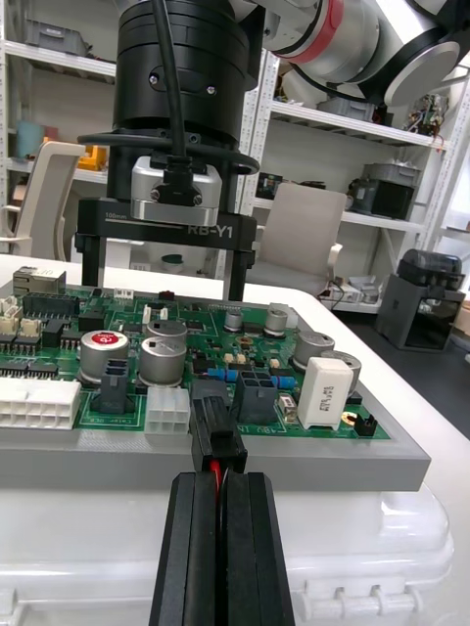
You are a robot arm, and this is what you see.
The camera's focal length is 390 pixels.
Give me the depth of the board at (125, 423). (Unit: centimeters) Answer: around 12.8cm
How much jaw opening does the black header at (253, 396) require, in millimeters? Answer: around 16mm
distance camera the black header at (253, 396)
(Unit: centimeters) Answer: around 13.5cm
